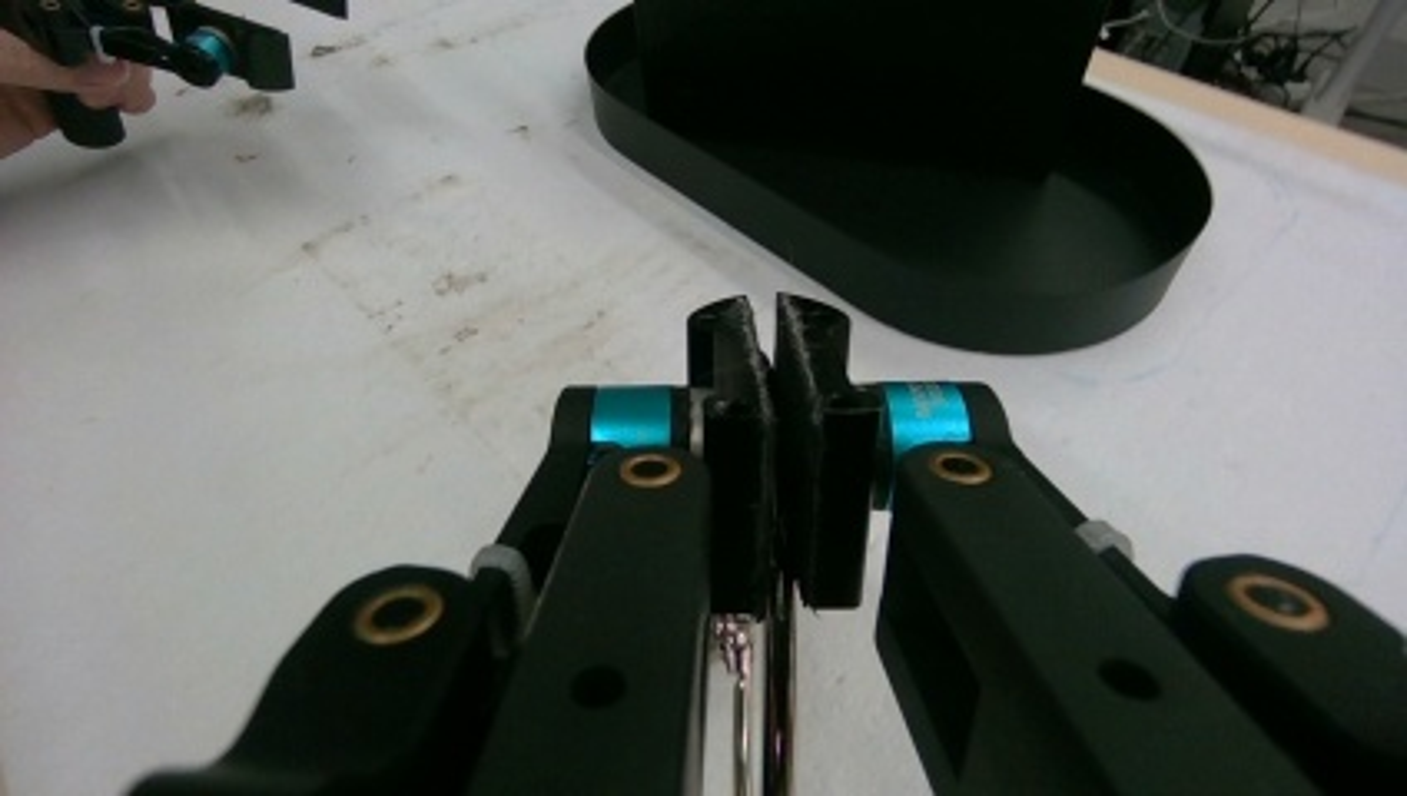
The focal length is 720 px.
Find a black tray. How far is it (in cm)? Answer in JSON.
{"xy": [1010, 263], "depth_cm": 28.4}
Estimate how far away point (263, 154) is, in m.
0.356
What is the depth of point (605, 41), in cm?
37.1
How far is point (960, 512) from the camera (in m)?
0.069
